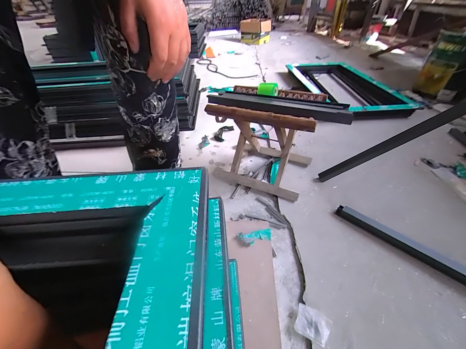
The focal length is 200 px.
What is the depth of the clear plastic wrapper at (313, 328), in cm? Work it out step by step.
Edge pixels: (296, 316), (329, 333)
True span ≈ 7.7 cm
Apparent span = √((329 - 296)² + (333 - 316)²) = 37 px
Distance from the camera = focal length · true span / apparent span = 200 · 7.7 / 37 = 41.6 cm
